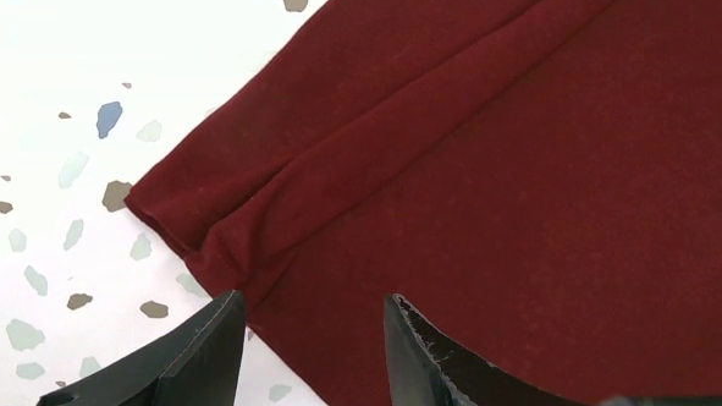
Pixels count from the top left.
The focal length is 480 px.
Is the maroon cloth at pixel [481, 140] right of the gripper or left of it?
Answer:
right
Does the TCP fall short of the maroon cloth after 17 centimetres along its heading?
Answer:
no
